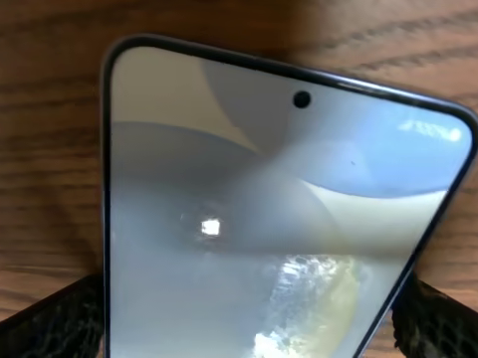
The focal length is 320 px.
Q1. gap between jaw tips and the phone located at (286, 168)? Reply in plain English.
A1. The phone located at (286, 168) is located 1.7in from the end effector's fingertips.

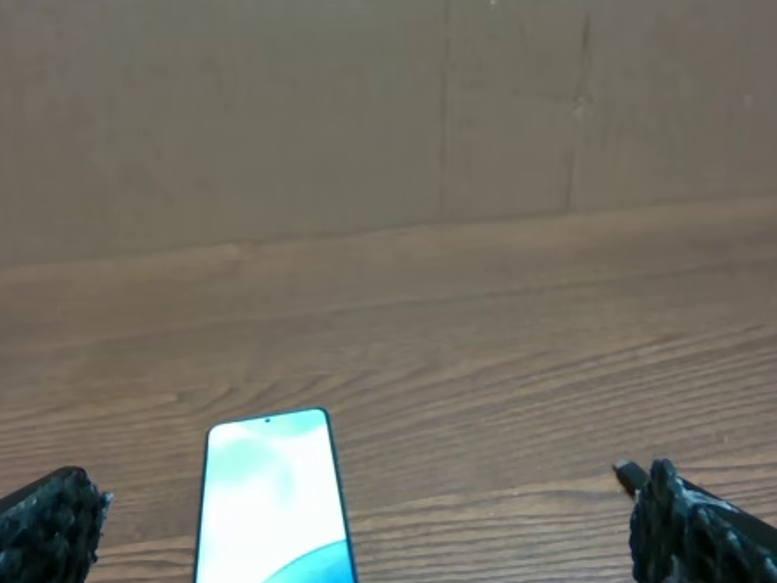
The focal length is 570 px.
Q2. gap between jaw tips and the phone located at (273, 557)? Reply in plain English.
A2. The phone located at (273, 557) is located 8.0in from the end effector's fingertips.

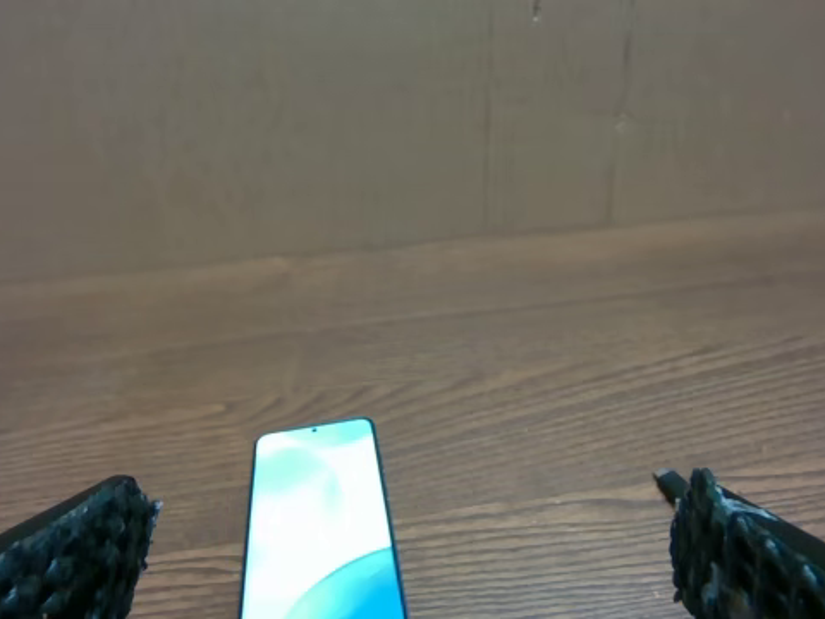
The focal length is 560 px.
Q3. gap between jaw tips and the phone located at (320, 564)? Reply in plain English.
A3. The phone located at (320, 564) is located 8.0in from the end effector's fingertips.

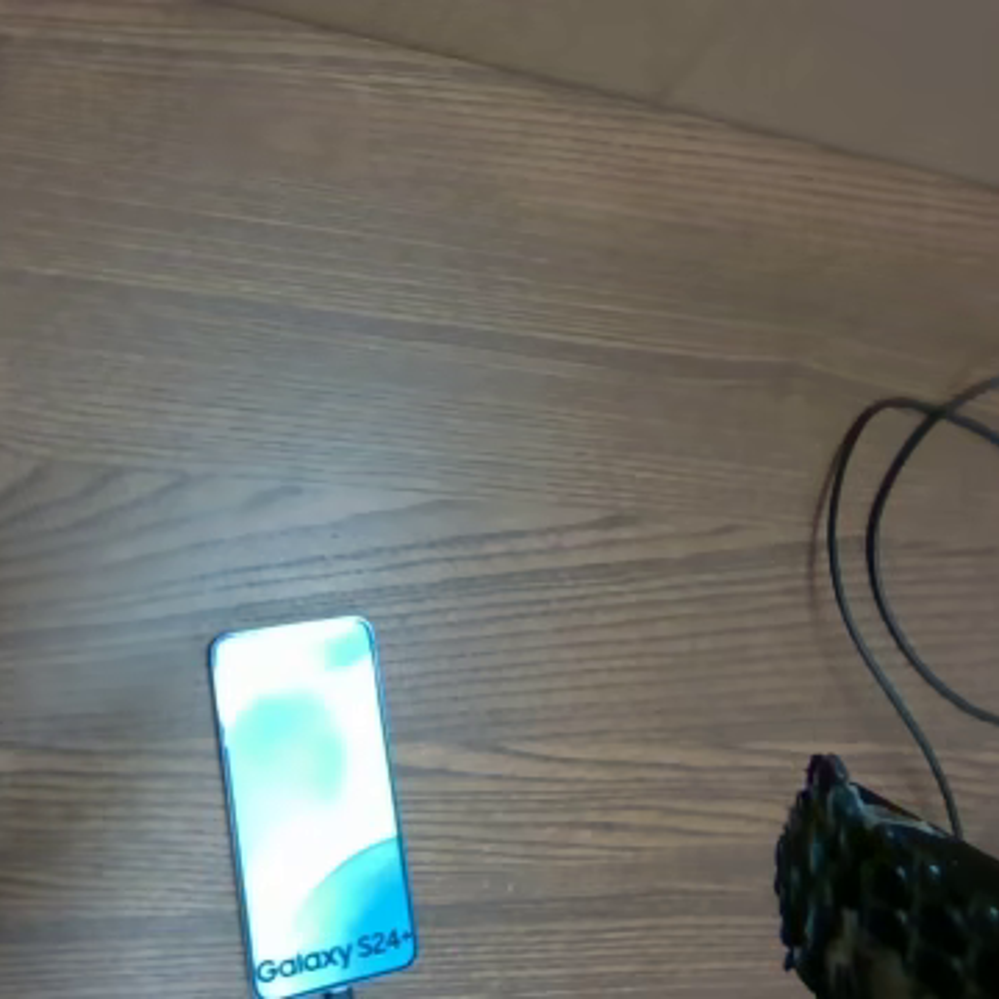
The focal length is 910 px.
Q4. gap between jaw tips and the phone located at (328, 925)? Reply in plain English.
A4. The phone located at (328, 925) is located 13.3in from the end effector's fingertips.

